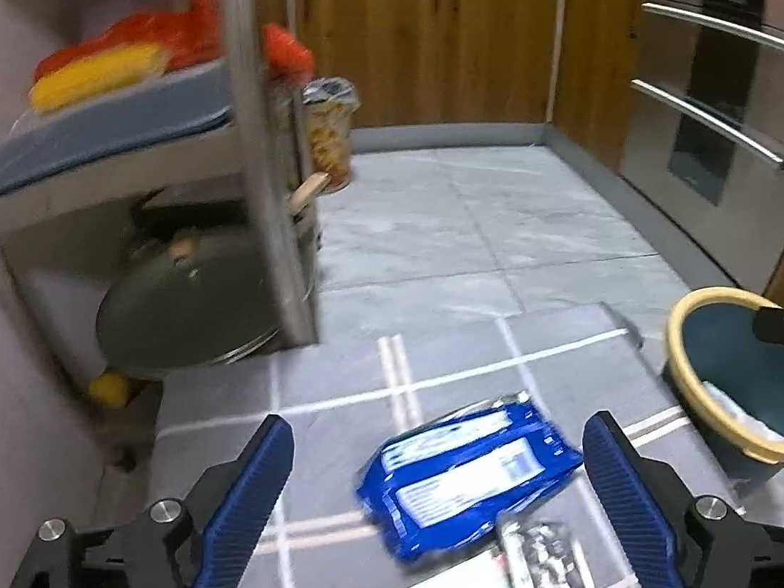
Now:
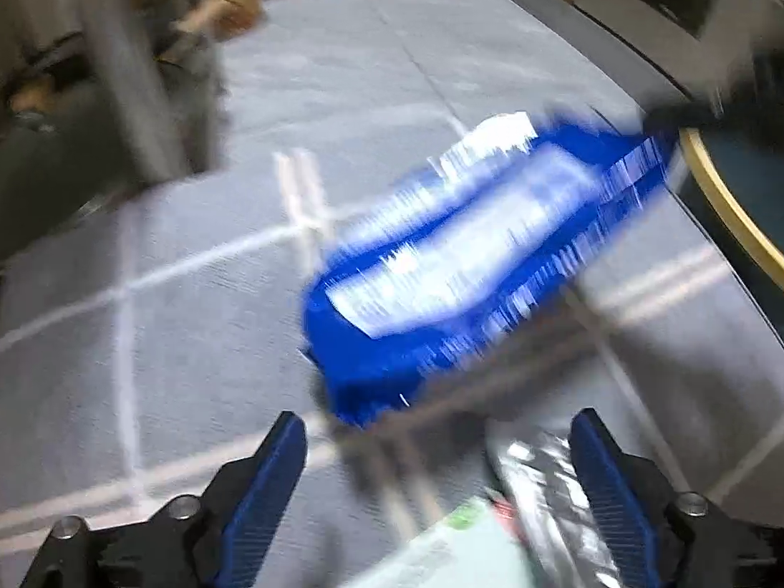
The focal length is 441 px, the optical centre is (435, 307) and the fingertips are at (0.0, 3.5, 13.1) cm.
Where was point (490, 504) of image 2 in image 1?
[492, 557]
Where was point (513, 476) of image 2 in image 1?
[509, 539]
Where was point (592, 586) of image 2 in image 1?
out of view
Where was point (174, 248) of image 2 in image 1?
[311, 393]
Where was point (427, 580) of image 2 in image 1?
out of view
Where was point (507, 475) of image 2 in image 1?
[506, 540]
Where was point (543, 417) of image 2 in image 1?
[535, 514]
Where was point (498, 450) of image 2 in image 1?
[503, 527]
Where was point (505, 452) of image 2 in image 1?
[507, 529]
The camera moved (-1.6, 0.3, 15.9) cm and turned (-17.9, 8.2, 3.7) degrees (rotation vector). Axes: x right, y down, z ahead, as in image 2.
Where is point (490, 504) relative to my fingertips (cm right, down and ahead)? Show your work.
Same point in image 1: (492, 557)
Lens distortion: too large to triangulate
Depth by eye: about 16.1 cm
Right of the camera: about 2.2 cm
Down from the camera: about 7.8 cm
Offset = (right, down, depth) - fingertips = (2.2, 7.8, 16.1) - (0.0, 3.5, 13.1) = (2.2, 4.3, 3.0) cm
Would closing now pinch that exact spot? no
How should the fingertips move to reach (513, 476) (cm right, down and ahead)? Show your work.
Same point in image 1: (509, 539)
Lens distortion: too large to triangulate
Depth by eye: about 16.8 cm
Right of the camera: about 3.1 cm
Down from the camera: about 6.9 cm
Offset = (right, down, depth) - fingertips = (3.1, 6.9, 16.8) - (0.0, 3.5, 13.1) = (3.1, 3.4, 3.7) cm
Would closing now pinch that exact spot? no
